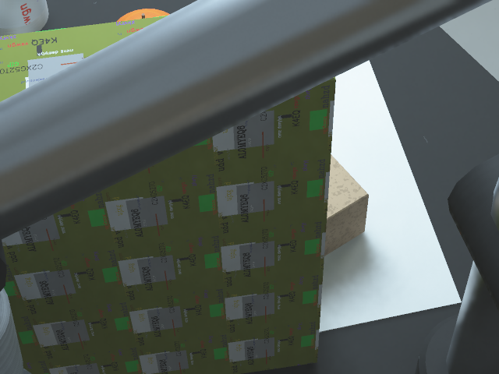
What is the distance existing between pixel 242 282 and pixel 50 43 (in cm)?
19.5

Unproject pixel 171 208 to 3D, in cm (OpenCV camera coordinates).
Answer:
(-4.1, 1.1, 57.6)

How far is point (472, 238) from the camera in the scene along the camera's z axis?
22.76 inches

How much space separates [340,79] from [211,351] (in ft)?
0.930

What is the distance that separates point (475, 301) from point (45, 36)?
0.277 m

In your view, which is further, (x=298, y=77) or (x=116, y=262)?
(x=116, y=262)

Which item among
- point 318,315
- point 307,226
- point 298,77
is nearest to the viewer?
point 298,77

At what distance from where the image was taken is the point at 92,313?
2.135 feet

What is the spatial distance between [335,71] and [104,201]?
19.9 centimetres

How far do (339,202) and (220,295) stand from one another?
14.6cm

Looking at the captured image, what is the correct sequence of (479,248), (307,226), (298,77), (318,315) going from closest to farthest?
(298,77), (479,248), (307,226), (318,315)

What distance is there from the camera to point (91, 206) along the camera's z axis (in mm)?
564

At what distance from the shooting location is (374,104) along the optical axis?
2.886ft

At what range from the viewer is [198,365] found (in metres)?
0.725

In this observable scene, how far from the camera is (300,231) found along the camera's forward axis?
61.3 centimetres

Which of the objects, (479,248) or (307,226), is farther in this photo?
(307,226)

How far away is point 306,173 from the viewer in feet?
1.867

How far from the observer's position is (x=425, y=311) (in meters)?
0.772

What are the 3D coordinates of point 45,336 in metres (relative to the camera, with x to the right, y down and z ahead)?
(-0.122, 0.089, 0.664)

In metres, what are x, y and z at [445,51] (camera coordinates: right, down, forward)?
(0.161, -0.111, 0.912)

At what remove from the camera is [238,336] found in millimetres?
701

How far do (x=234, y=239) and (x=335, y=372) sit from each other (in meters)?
0.180
